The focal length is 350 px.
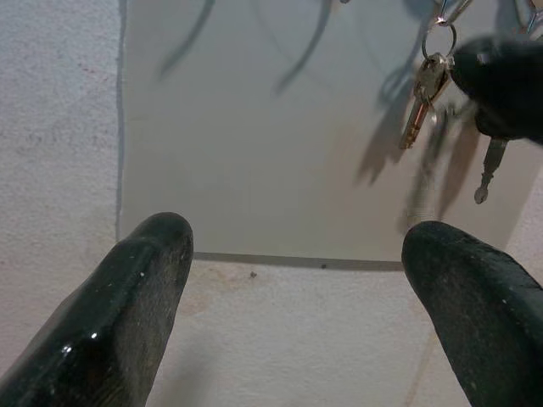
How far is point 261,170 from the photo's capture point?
21.7cm

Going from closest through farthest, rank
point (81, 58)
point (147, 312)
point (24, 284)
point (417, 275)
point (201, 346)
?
point (147, 312) < point (417, 275) < point (81, 58) < point (24, 284) < point (201, 346)

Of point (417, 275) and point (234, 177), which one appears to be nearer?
point (417, 275)

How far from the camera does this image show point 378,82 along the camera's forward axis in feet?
0.689

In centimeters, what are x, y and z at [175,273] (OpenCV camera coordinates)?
(-2.5, 1.8, 8.7)

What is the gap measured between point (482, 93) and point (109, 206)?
0.652 ft

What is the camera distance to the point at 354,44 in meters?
0.198

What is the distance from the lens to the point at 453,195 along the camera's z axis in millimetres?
254

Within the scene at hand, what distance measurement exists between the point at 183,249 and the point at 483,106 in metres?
0.124

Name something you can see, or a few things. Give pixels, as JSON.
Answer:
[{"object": "ring", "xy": [424, 50]}]

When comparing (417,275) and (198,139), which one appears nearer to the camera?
(417,275)

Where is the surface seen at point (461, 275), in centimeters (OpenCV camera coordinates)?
(4.1, 1.6, 7.5)

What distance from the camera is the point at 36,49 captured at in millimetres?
170

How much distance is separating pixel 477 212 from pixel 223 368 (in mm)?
235

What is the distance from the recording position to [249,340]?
0.272 m

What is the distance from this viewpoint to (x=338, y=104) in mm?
211

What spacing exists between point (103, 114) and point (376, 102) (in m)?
0.160

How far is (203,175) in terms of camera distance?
211 millimetres
